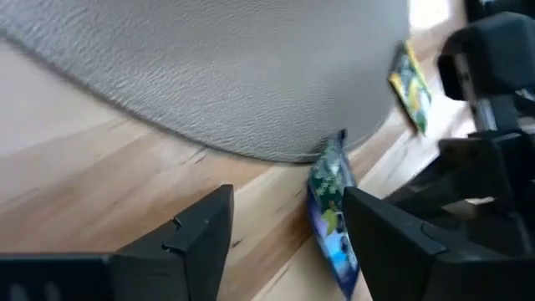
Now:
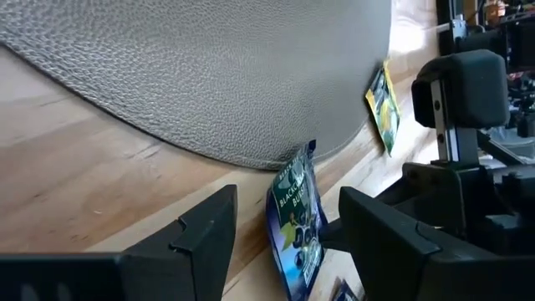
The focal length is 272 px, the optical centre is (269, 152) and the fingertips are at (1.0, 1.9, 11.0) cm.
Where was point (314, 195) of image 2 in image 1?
[351, 181]
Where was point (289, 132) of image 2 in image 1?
[318, 125]
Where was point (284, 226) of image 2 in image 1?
[324, 213]
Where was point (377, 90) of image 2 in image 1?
[403, 72]
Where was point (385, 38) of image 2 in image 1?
[402, 19]
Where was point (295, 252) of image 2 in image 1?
[338, 237]
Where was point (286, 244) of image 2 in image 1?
[329, 230]
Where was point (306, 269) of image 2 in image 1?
[351, 253]
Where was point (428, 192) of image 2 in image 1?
[467, 165]
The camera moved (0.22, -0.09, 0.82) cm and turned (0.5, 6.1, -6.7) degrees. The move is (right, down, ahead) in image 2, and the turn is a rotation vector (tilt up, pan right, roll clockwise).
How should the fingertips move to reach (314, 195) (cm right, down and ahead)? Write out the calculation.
Same point in image 1: (351, 181)
Lens distortion: small
With the camera's turn undone = (351, 181) rotated by (-0.5, -6.1, 6.7) degrees = (316, 190)
Shift in y = 190 − 195 = -5 px, too small to triangulate
Depth ≈ 15.0 cm
Right of the camera = (x − centre x) × depth ÷ focal length = (314 − 269) × 15.0 ÷ 272 = 2.5 cm
Down from the camera = (y − centre y) × depth ÷ focal length = (195 − 152) × 15.0 ÷ 272 = 2.4 cm
Offset = (right, down, depth) − fingertips = (2.5, 2.4, 15.0) − (1.0, 1.9, 11.0) = (1.5, 0.5, 4.0) cm
Between the fingers? no
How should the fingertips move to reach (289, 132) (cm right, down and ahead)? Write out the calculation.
Same point in image 1: (318, 125)
Lens distortion: small
With the camera's turn undone = (318, 125) rotated by (-0.5, -6.1, 6.7) degrees = (291, 132)
Shift in x = 291 − 289 = 2 px, too small to triangulate
Depth ≈ 13.8 cm
Right of the camera = (x − centre x) × depth ÷ focal length = (289 − 269) × 13.8 ÷ 272 = 1.0 cm
Down from the camera = (y − centre y) × depth ÷ focal length = (132 − 152) × 13.8 ÷ 272 = -1.0 cm
Offset = (right, down, depth) − fingertips = (1.0, -1.0, 13.8) − (1.0, 1.9, 11.0) = (0.0, -2.9, 2.8) cm
Between the fingers? no
